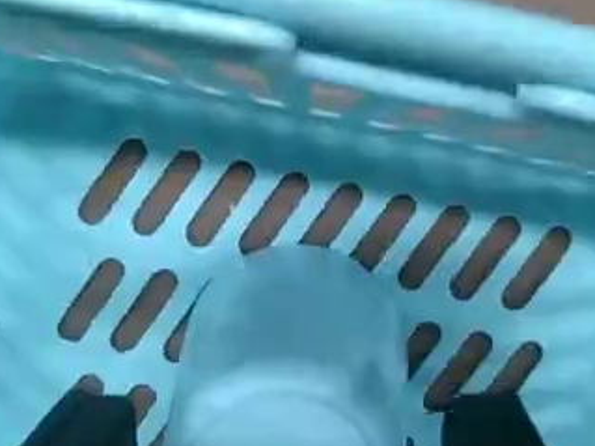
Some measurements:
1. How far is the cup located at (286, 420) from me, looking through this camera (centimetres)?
Its depth is about 16.1 centimetres.
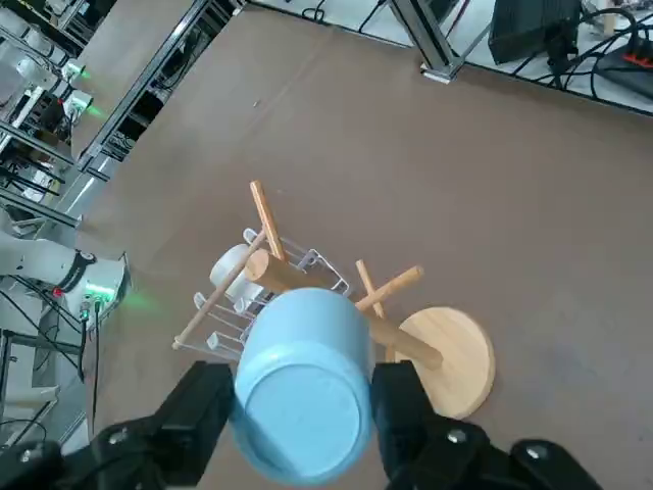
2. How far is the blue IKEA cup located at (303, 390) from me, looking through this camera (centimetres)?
Its depth is about 12.8 centimetres.
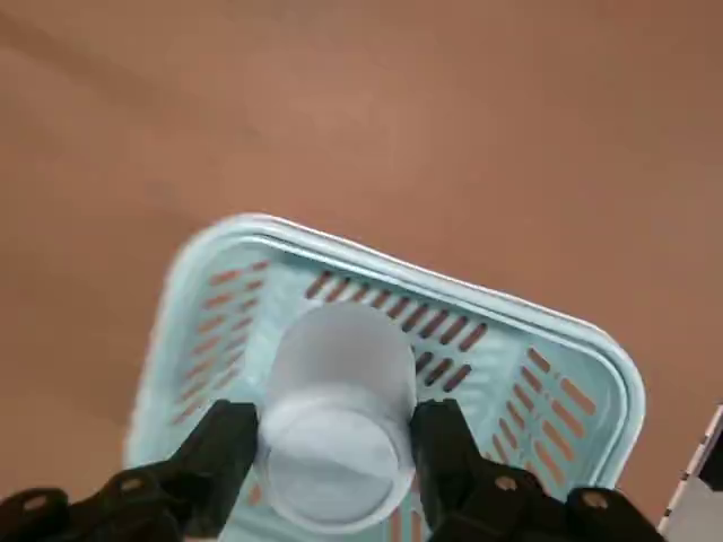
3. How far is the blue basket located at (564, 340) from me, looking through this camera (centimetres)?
Its depth is about 22.9 centimetres.
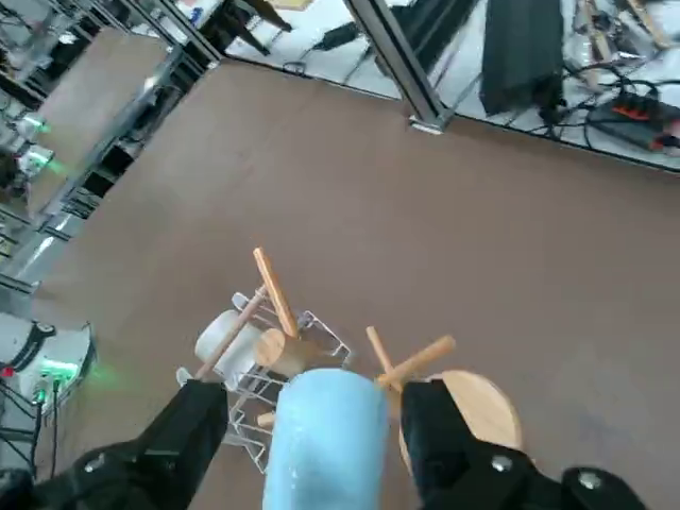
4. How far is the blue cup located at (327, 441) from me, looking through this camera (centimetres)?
Its depth is about 21.9 centimetres.
